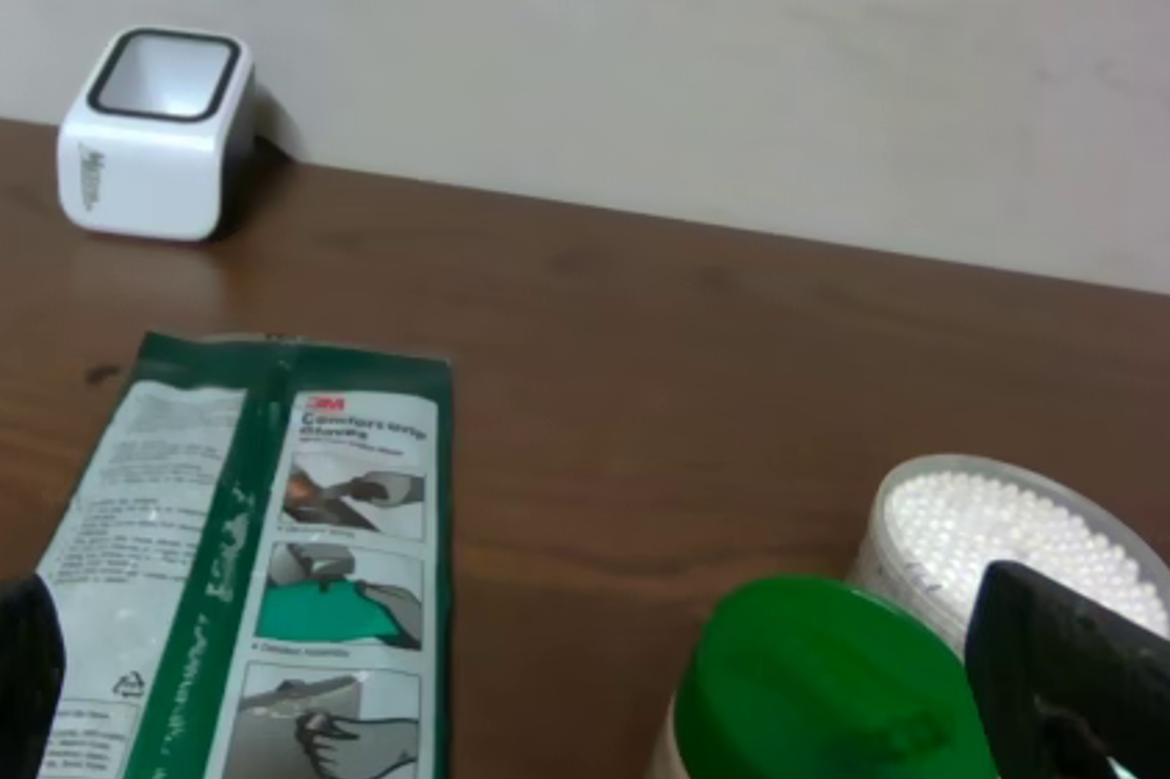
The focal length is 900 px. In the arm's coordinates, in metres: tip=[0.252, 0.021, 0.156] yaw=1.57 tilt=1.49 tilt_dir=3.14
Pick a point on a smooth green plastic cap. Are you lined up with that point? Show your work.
Smooth green plastic cap: pixel (824, 708)
Spot straight below the gripper: below the image
Offset right in the image ≈ 0.078 m
Offset up in the image ≈ 0.062 m
Image right, in the arm's axes = (cos(yaw), sin(yaw)) = (cos(1.57), sin(1.57)) = (0.001, 1.000)
Image up, in the arm's axes = (-sin(yaw), cos(yaw)) = (-1.000, 0.001)
Move = offset right × image right + offset up × image up = 0.078 × (0.001, 1.000) + 0.062 × (-1.000, 0.001) = (-0.062, 0.078) m
Target = tip + move = (0.252, 0.021) + (-0.062, 0.078) = (0.190, 0.099) m
Distance to move = √((-0.062)² + 0.078²) = 0.100 m
Lined up (within 0.02 m)? 0.100 ≥ 0.02, so no
